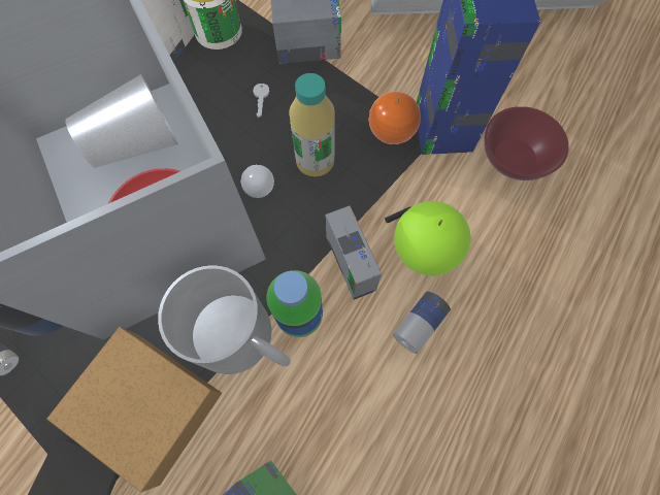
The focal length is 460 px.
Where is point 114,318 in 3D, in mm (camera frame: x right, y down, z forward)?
(-223, 73, 476)

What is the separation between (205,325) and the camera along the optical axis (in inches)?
20.10

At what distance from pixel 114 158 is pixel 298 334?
302 mm

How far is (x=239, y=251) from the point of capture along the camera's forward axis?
19.14 inches

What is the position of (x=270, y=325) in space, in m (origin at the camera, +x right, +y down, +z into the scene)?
(-0.066, 0.086, 0.507)

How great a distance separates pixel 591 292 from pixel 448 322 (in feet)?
0.560

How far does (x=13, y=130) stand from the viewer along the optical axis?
53.7cm

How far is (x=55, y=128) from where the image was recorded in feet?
1.971

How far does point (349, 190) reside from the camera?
1.882 ft

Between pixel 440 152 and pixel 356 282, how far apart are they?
23.2 cm

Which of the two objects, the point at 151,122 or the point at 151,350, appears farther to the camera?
the point at 151,122

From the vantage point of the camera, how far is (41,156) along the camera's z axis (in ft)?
1.927

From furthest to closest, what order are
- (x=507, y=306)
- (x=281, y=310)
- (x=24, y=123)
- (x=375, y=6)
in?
(x=375, y=6) → (x=24, y=123) → (x=507, y=306) → (x=281, y=310)

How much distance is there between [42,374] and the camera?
0.497 meters

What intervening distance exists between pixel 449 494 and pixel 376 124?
0.413 m

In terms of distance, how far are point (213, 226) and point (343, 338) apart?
0.640ft

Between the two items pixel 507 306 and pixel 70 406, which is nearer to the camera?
pixel 70 406

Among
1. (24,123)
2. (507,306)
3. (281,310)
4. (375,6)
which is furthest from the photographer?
(375,6)

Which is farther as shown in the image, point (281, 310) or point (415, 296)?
point (415, 296)

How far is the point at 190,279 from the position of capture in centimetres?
43.9

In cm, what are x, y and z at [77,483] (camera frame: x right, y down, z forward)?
(-24.9, 23.2, 45.2)

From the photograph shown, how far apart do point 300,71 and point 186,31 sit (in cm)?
17.1

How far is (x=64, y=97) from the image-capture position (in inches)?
22.39
